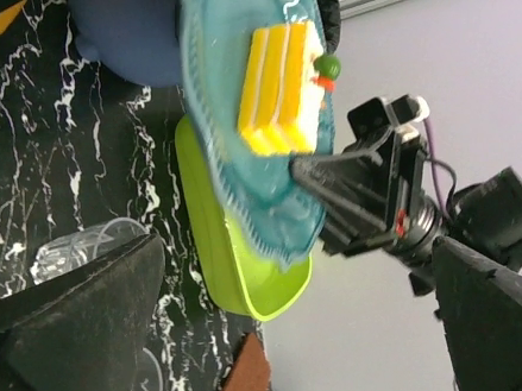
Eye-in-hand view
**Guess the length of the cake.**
2.9 in.

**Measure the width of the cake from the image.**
1.7 in.

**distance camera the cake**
9.3 in.

